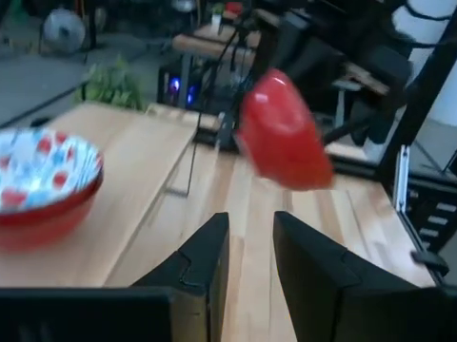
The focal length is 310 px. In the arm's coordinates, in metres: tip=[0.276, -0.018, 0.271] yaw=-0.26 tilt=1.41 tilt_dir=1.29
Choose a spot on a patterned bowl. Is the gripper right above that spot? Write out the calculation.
Patterned bowl: pixel (2, 172)
Going straight down, the gripper lands: below the picture
Error right in the picture ≈ -0.193 m
Error up in the picture ≈ 0.142 m
Picture right, in the arm's axes = (cos(yaw), sin(yaw)) = (cos(-0.26), sin(-0.26)) = (0.966, -0.257)
Picture up, in the arm's axes = (-sin(yaw), cos(yaw)) = (0.257, 0.966)
Move = error right · picture right + error up · picture up = -0.193 · (0.966, -0.257) + 0.142 · (0.257, 0.966) = (-0.150, 0.187) m
Target = tip + move = (0.276, -0.018) + (-0.150, 0.187) = (0.126, 0.169) m
Length of the move = √((-0.150)² + 0.187²) = 0.240 m
Lined up (within 0.02 m)? 0.240 ≥ 0.02, so no
